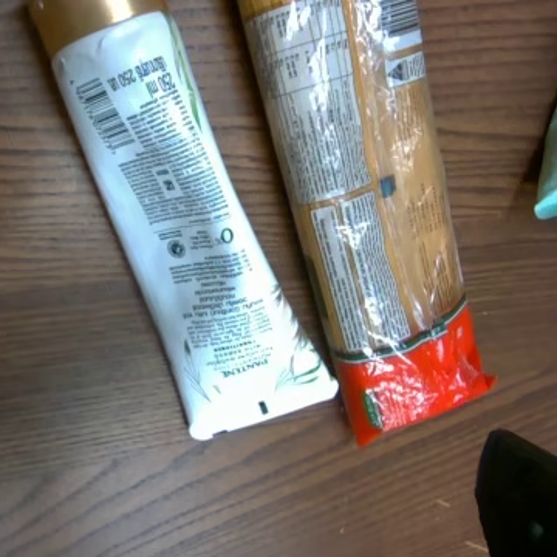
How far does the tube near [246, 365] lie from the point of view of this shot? ~22.4 cm
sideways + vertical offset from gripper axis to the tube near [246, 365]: Right: 1.8 cm, down: 6.0 cm
